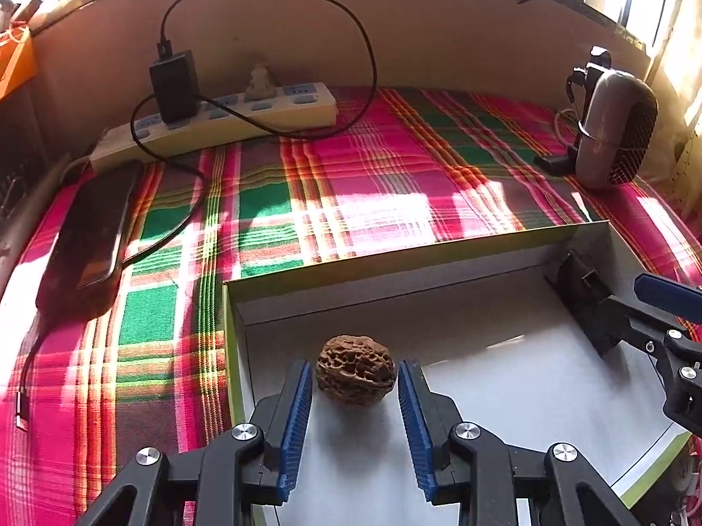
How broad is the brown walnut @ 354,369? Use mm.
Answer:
31
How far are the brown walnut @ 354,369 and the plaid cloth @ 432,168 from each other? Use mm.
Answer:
198
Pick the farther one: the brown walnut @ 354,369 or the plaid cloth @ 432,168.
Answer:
plaid cloth
